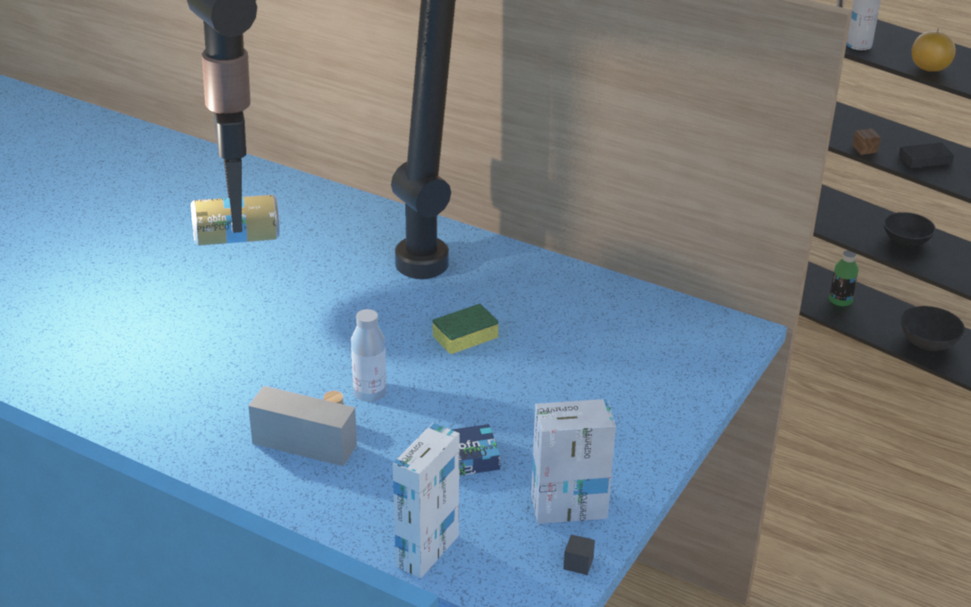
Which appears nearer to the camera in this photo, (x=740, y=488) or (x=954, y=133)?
(x=740, y=488)

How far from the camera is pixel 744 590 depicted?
8.411 ft

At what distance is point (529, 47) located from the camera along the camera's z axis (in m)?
2.211

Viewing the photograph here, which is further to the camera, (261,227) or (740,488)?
(740,488)

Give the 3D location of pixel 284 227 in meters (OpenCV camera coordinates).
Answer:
(-0.345, -0.131, 2.443)

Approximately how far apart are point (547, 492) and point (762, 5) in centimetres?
73.8

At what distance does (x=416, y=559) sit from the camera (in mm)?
1762

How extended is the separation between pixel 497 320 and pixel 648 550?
69.4cm

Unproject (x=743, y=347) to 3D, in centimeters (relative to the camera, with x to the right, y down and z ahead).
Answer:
(39.4, 6.7, 218.2)

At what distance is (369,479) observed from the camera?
1926 mm

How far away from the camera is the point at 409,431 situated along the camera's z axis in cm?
200.8

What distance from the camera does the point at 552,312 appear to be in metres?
2.250

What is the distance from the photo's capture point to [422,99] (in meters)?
2.162

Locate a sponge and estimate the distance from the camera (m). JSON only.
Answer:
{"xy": [465, 328], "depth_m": 2.154}

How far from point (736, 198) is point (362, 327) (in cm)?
60.6

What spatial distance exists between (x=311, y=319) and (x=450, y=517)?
1.774 ft

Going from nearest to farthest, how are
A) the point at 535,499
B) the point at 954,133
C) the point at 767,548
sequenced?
the point at 535,499
the point at 767,548
the point at 954,133

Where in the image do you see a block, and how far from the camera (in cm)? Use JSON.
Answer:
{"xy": [303, 426], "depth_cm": 192.8}

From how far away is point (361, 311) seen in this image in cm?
200.9
